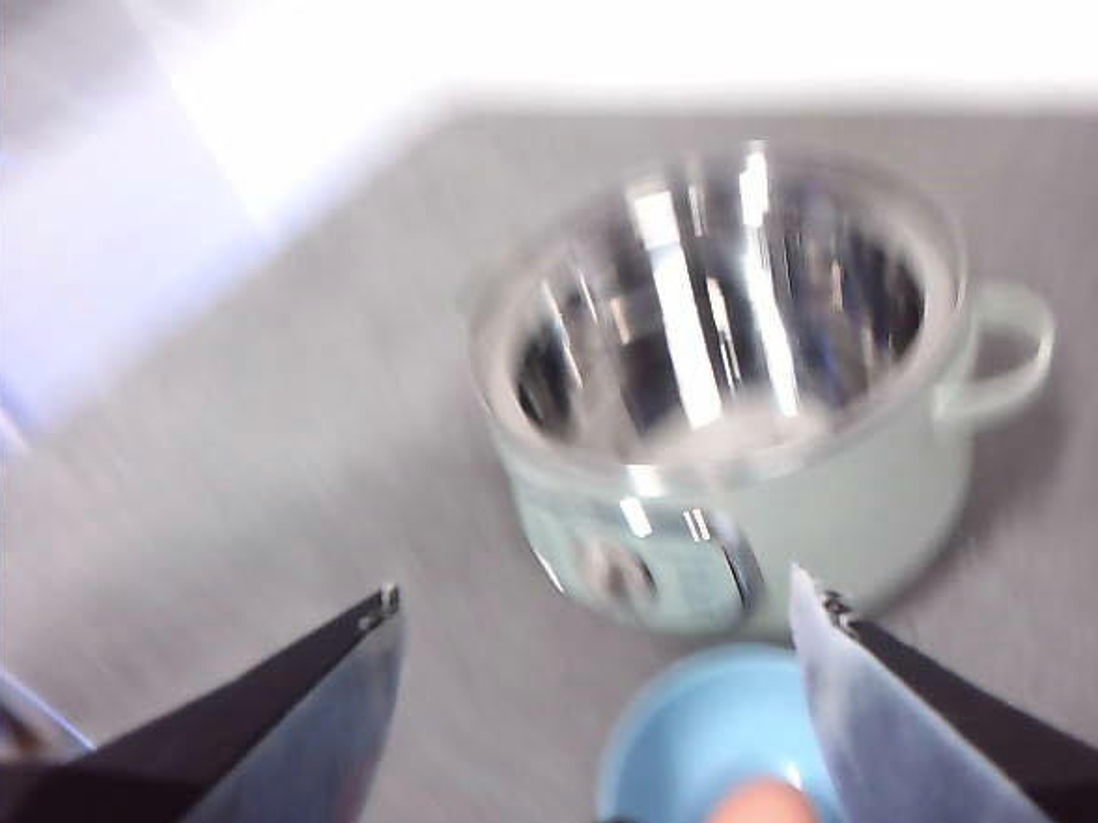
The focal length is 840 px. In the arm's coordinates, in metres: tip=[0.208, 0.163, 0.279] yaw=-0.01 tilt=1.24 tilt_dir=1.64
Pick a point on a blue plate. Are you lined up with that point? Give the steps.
Blue plate: pixel (721, 719)
Going straight down, the gripper lands: below the picture
Error right in the picture ≈ 0.001 m
Error up in the picture ≈ 0.122 m
Picture right, in the arm's axes = (cos(yaw), sin(yaw)) = (cos(-0.01), sin(-0.01)) = (1.000, -0.010)
Picture up, in the arm's axes = (-sin(yaw), cos(yaw)) = (0.010, 1.000)
Move = error right × picture right + error up × picture up = 0.001 × (1.000, -0.010) + 0.122 × (0.010, 1.000) = (0.002, 0.122) m
New position = tip + move = (0.208, 0.163) + (0.002, 0.122) = (0.210, 0.285) m
Length of the move = √(0.002² + 0.122²) = 0.122 m
Lined up (within 0.02 m)? 0.122 ≥ 0.02, so no
